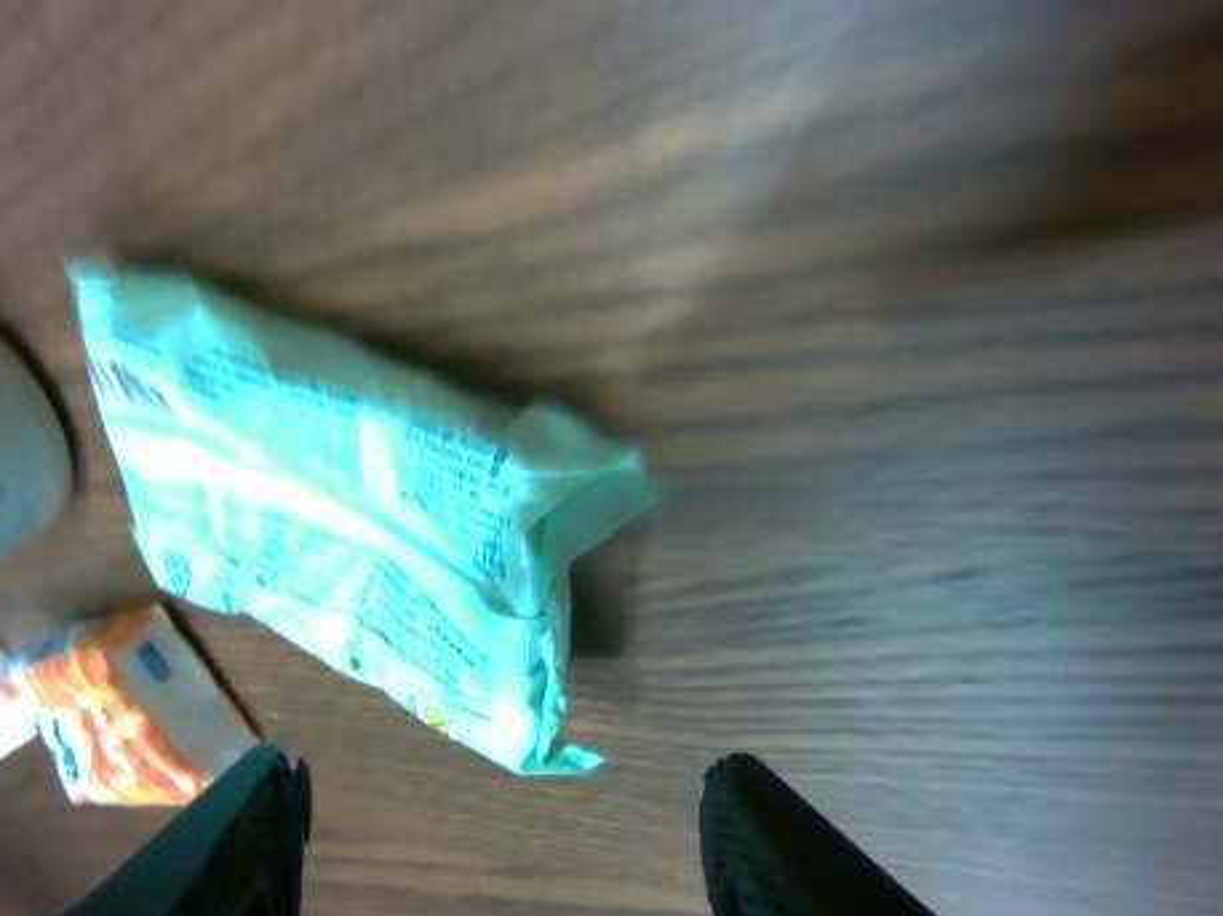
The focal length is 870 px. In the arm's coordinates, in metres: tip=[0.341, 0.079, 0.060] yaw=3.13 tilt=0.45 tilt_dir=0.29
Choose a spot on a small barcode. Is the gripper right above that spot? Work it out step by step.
Small barcode: at (121, 388)
Where the gripper would land: (692, 493)
Gap right in the picture ≈ -0.108 m
Gap up in the picture ≈ 0.006 m
Picture right, in the arm's axes = (cos(yaw), sin(yaw)) = (cos(3.13), sin(3.13)) = (-1.000, 0.012)
Picture up, in the arm's axes = (-sin(yaw), cos(yaw)) = (-0.012, -1.000)
Move = gap right * picture right + gap up * picture up = -0.108 * (-1.000, 0.012) + 0.006 * (-0.012, -1.000) = (0.108, -0.007) m
Goal = tip + move = (0.341, 0.079) + (0.108, -0.007) = (0.449, 0.072) m
Length of the move = sqrt(0.108^2 + (-0.007)^2) = 0.108 m
Lined up (within 0.02 m)? 0.108 >= 0.02, so no
